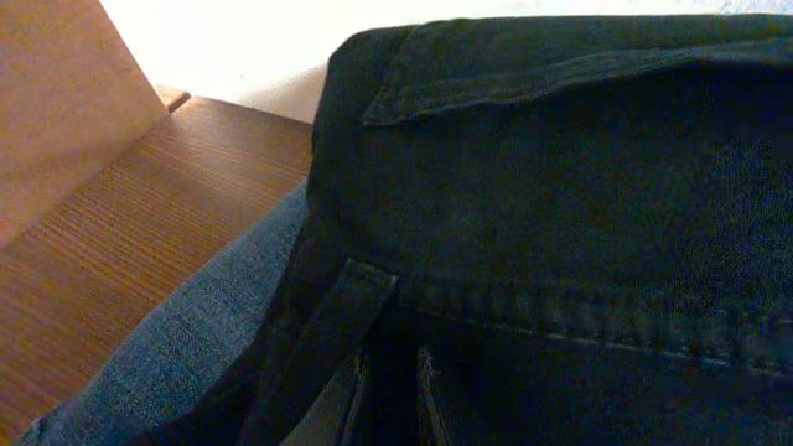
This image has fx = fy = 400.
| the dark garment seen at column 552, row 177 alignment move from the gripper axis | 3.3 centimetres right, 4.4 centimetres up. |
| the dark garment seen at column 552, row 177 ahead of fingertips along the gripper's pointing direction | 1.0 centimetres. |
